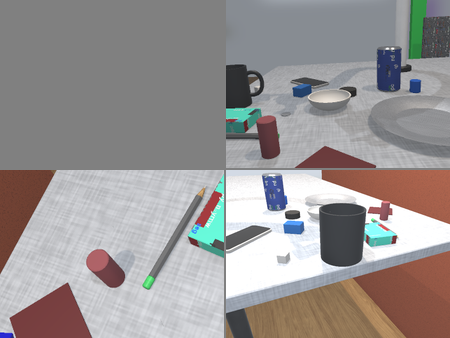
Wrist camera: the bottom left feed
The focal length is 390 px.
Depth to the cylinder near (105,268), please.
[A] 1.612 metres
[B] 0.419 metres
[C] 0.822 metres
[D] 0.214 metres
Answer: [B]
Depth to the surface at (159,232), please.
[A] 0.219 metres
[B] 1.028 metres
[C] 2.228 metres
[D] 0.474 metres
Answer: [D]
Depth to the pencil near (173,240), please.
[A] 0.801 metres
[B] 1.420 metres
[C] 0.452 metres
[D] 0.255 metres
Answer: [C]
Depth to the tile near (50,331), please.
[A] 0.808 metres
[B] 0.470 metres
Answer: [B]
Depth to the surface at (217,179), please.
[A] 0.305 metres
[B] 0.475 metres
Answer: [B]
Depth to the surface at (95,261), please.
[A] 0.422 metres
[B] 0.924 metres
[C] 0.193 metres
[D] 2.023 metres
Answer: [A]
